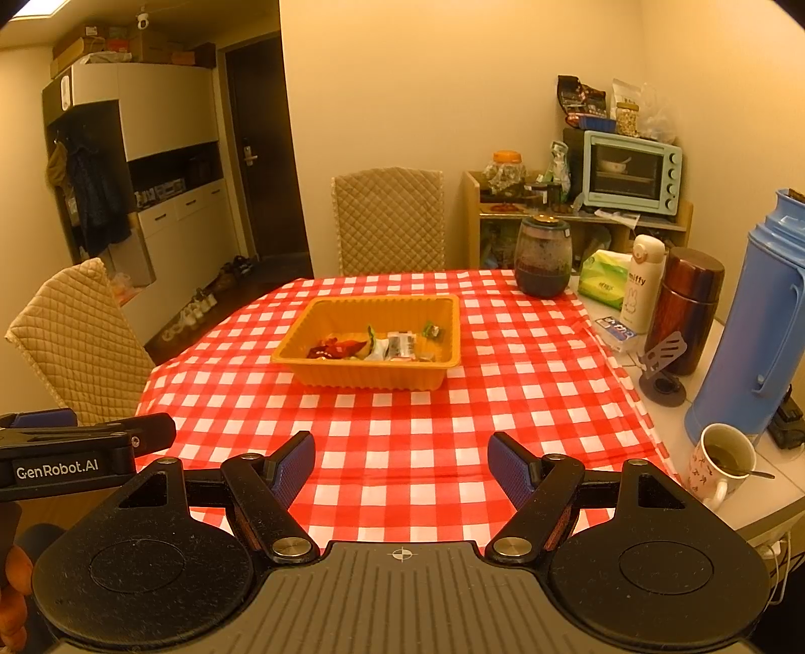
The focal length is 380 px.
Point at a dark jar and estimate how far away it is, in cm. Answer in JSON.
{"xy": [543, 257], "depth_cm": 72.2}
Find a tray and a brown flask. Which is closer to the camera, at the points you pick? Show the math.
Tray: at (307, 322), depth ≈ 64.4 cm
Brown flask: at (689, 307), depth ≈ 46.7 cm
Comparison: 46.7 < 64.4
Closer: brown flask
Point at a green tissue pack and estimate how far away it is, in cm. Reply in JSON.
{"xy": [603, 279], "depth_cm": 73.3}
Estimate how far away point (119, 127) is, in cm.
154.3
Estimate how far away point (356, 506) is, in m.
0.394
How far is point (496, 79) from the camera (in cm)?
125.7
